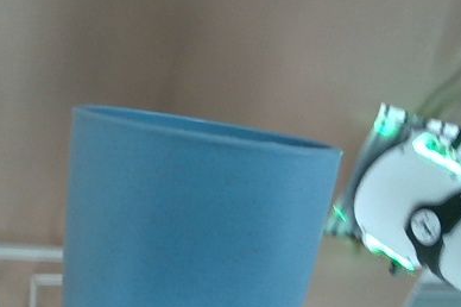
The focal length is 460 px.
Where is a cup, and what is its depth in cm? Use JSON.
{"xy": [196, 215], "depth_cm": 9.9}
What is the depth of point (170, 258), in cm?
10.2
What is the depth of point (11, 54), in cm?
39.9
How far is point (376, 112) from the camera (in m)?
0.586
